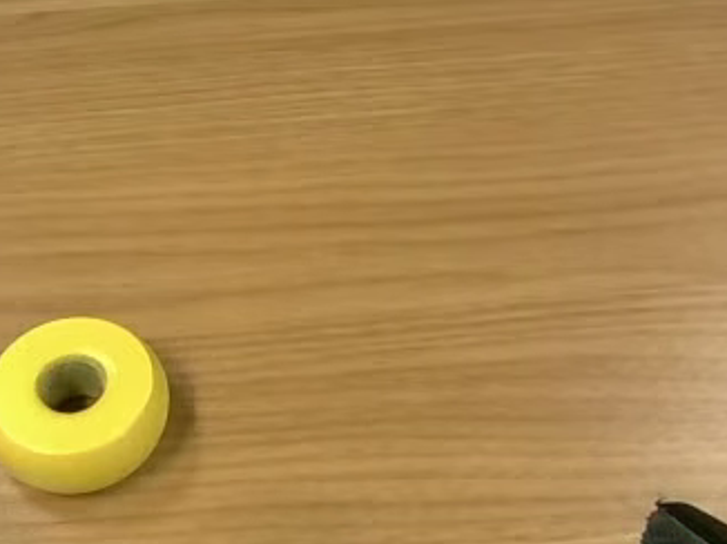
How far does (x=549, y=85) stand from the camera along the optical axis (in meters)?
0.361

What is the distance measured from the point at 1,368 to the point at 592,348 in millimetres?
170

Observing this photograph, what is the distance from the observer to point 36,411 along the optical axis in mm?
208

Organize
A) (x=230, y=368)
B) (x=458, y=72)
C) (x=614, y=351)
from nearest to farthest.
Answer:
1. (x=230, y=368)
2. (x=614, y=351)
3. (x=458, y=72)

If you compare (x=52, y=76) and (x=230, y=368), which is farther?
(x=52, y=76)

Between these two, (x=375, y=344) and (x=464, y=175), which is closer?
(x=375, y=344)

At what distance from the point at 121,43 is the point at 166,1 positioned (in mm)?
38

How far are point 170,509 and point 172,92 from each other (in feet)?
0.584

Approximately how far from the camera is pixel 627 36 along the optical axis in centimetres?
39.1

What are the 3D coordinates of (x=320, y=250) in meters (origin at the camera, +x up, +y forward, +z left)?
(0.007, 0.286, 0.015)

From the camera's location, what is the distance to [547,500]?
0.236 m

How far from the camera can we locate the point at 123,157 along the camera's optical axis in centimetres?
30.8

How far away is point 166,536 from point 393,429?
0.068 metres

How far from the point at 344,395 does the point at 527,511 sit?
5.6cm

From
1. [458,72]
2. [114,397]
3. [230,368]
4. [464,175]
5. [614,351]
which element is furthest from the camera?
[458,72]

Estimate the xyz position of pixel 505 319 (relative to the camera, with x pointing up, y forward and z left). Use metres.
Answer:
(-0.014, 0.276, -0.042)

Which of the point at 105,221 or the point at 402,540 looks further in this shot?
the point at 105,221

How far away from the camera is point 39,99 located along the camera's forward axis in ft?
1.068

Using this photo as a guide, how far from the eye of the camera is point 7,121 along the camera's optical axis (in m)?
0.314

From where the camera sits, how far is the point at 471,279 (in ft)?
0.935

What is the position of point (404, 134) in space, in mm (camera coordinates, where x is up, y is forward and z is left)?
(52, 331, -15)

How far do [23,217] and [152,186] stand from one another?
4.6 centimetres

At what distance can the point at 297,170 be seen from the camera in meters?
0.311
